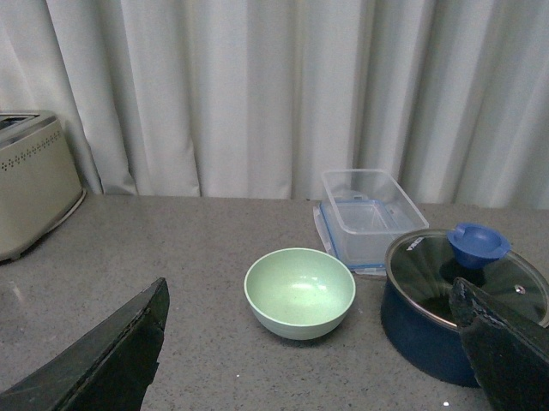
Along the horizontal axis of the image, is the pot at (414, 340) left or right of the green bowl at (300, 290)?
right
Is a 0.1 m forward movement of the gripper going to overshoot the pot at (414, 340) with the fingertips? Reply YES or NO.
NO
